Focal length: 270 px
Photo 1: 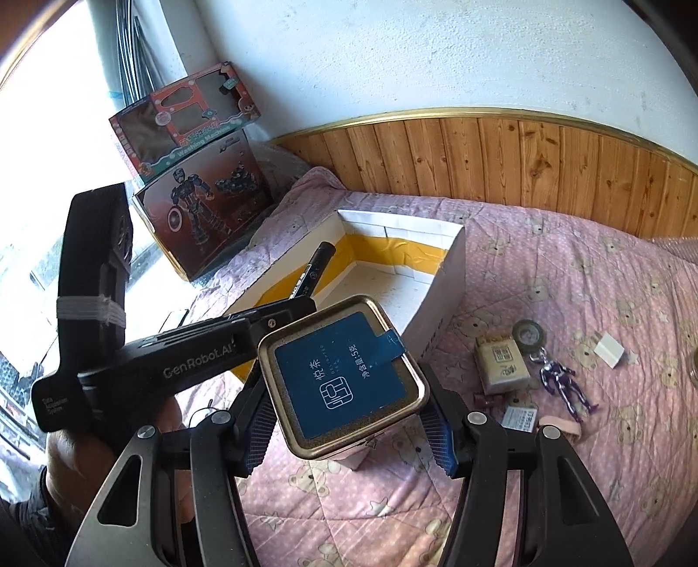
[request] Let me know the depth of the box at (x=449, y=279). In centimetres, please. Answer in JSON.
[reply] {"result_cm": 31.1}
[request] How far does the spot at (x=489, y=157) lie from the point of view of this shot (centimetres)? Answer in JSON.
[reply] {"result_cm": 47.9}
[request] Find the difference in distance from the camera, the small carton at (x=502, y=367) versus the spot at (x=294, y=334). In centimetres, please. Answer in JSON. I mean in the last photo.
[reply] {"result_cm": 16.5}
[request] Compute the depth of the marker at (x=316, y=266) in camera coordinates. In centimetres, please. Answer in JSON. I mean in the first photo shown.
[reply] {"result_cm": 19.2}
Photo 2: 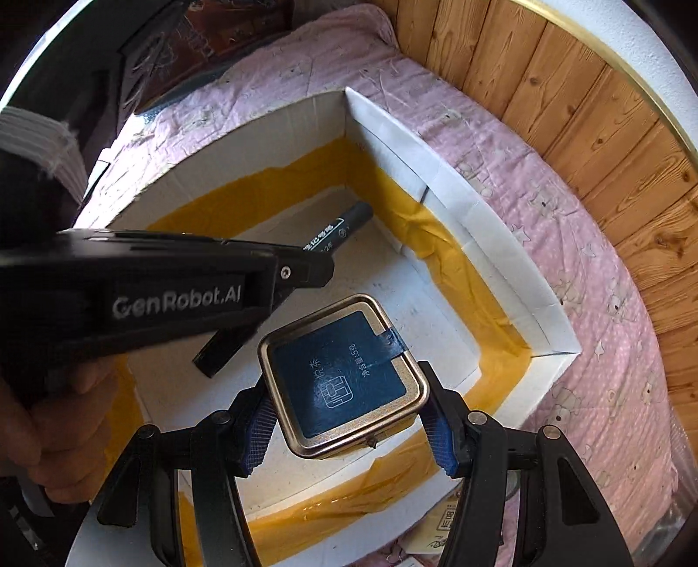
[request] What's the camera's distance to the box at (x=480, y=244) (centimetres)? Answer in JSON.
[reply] {"result_cm": 13.2}
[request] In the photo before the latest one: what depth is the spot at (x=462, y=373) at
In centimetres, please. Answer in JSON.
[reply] {"result_cm": 30.3}
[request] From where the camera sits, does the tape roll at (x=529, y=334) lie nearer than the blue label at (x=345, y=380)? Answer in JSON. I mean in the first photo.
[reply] {"result": false}
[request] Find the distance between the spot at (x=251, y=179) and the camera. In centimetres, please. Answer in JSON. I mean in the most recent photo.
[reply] {"result_cm": 17.8}
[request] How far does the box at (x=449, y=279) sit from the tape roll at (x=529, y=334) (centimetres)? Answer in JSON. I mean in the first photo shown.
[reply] {"result_cm": 13.9}
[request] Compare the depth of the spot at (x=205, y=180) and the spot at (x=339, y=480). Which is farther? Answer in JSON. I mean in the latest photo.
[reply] {"result": "spot at (x=339, y=480)"}
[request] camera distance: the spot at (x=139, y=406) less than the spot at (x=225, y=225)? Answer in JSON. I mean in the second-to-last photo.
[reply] {"result": true}
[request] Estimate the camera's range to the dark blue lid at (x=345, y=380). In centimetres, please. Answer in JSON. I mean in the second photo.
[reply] {"result_cm": 8.0}
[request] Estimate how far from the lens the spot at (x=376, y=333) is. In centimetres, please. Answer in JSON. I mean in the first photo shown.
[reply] {"result_cm": 8.7}
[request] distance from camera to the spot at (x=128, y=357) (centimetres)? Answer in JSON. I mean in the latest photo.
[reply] {"result_cm": 20.4}
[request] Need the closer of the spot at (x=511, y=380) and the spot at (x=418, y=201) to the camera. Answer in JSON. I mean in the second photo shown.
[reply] {"result": "spot at (x=511, y=380)"}
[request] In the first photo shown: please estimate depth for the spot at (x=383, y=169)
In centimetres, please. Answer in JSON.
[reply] {"result_cm": 67.8}
